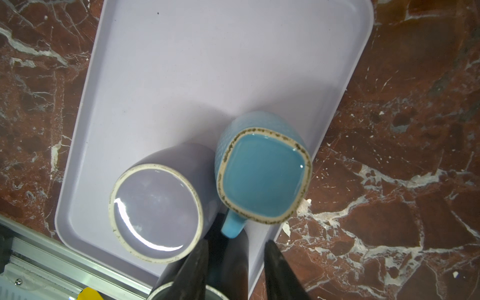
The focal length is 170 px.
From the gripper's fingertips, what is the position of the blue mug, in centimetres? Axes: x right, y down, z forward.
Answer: [1.7, -3.7, 0.0]
